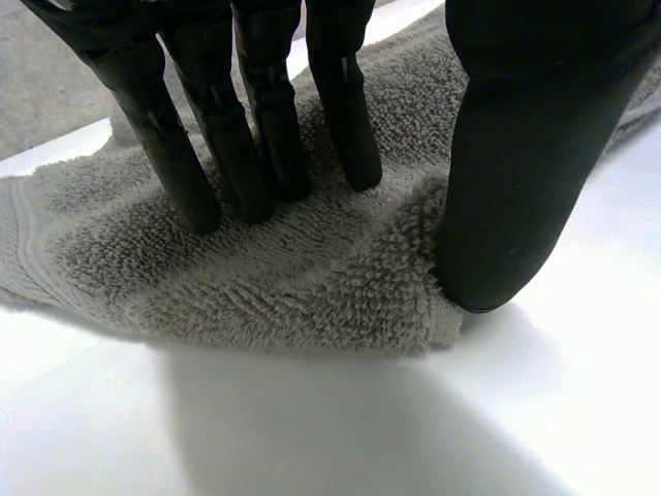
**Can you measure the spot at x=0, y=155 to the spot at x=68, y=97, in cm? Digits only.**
12

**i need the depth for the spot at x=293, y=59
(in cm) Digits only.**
62

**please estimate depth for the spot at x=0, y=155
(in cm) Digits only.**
53

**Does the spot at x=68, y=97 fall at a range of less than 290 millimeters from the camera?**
Nope

